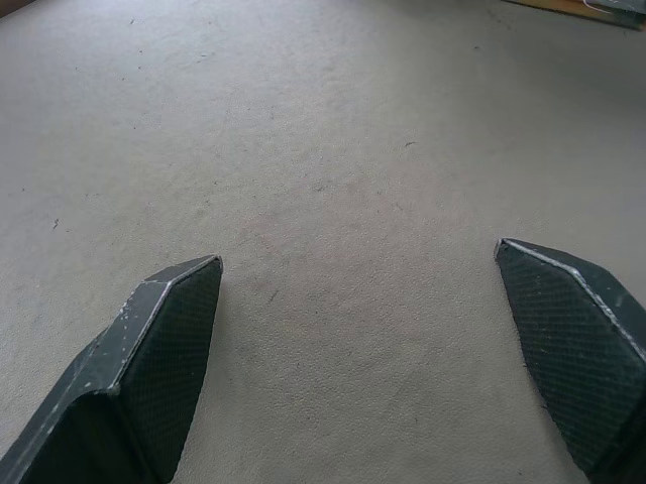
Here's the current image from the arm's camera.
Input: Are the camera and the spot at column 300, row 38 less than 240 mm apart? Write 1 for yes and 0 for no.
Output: 1
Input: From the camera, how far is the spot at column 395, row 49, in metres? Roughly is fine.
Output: 0.15 m.
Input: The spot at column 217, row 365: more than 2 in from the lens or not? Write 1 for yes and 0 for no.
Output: 1
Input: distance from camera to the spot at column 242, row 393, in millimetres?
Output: 87 mm.
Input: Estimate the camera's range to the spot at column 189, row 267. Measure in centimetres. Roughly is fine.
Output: 9 cm.
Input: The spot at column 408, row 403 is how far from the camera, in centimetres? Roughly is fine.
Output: 8 cm.
